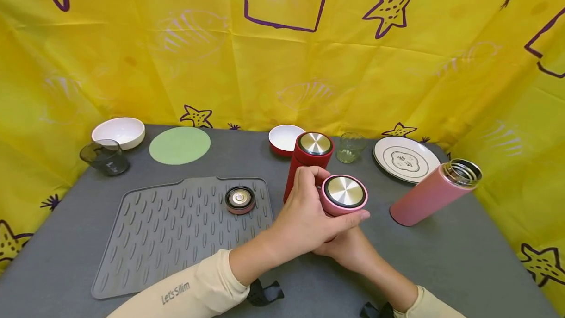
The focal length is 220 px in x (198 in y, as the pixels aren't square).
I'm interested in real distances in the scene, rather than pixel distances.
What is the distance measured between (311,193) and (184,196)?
13.58 inches

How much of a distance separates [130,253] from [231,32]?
52.4 centimetres

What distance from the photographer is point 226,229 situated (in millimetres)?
459

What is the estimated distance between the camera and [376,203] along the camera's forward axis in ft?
1.750

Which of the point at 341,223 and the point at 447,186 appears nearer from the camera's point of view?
the point at 341,223

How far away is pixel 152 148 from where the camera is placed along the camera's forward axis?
1.946 ft

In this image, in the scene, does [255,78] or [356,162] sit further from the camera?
[356,162]

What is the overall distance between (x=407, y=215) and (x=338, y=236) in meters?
0.211

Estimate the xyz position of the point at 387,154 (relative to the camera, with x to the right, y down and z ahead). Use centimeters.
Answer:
(32.0, -1.4, 64.9)

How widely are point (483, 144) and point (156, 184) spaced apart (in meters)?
0.840

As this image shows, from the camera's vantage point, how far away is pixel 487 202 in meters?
0.583

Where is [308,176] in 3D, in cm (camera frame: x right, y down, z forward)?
(3.6, 2.7, 29.4)

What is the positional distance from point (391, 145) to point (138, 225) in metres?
0.707

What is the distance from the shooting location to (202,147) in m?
0.613

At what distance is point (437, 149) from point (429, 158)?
7.6 cm

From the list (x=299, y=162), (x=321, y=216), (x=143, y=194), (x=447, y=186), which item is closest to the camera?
(x=321, y=216)

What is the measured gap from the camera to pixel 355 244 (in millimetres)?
366

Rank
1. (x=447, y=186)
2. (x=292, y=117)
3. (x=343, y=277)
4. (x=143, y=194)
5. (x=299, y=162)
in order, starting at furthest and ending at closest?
(x=292, y=117) > (x=143, y=194) > (x=343, y=277) > (x=447, y=186) > (x=299, y=162)

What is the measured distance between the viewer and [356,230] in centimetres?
39.0

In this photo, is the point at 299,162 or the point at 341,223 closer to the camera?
the point at 341,223

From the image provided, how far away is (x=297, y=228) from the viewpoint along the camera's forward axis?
0.874ft

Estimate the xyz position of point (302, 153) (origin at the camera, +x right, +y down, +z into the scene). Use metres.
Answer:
(0.032, -0.010, 0.345)

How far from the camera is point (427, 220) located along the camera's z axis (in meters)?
0.522
